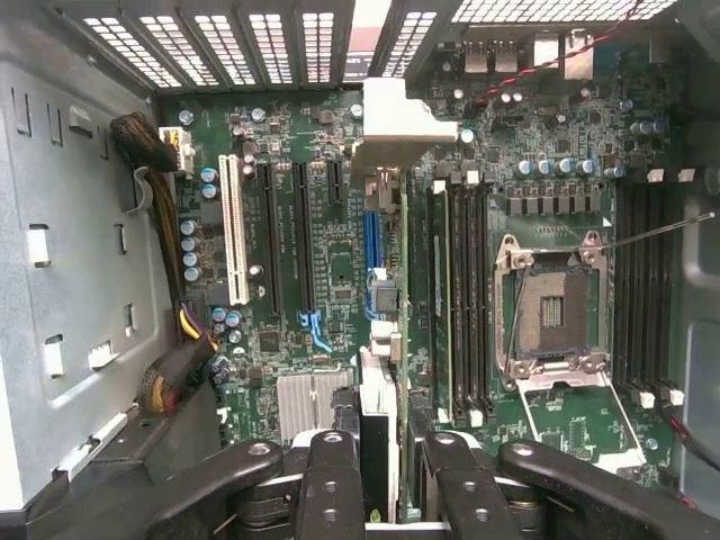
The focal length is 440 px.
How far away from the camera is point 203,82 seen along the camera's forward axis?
0.778ft

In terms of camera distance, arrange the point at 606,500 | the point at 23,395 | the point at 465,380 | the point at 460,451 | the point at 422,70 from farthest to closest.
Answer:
the point at 465,380
the point at 422,70
the point at 23,395
the point at 460,451
the point at 606,500

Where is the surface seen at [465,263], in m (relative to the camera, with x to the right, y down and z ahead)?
(0.066, -0.007, 0.276)

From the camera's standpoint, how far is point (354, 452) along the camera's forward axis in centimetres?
10.6

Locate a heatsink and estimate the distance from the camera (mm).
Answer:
(312, 401), 275 mm

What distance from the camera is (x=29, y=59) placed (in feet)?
0.48

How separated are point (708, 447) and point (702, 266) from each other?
0.12 meters

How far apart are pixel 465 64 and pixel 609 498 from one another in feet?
0.77

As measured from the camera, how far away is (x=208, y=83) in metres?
0.24

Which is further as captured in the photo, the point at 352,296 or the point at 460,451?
the point at 352,296

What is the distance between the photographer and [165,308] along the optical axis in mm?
256

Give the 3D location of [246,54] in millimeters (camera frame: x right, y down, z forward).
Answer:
(-52, -103, 204)

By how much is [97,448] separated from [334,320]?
14.4 cm

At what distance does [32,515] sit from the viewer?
5.11 inches

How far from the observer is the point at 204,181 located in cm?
25.6

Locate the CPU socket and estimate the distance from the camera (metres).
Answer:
(552,309), 0.288 metres

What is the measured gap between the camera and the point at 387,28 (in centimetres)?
18.5

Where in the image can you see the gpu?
[386,339]

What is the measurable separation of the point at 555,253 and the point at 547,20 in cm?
13.3

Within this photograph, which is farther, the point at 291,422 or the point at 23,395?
the point at 291,422
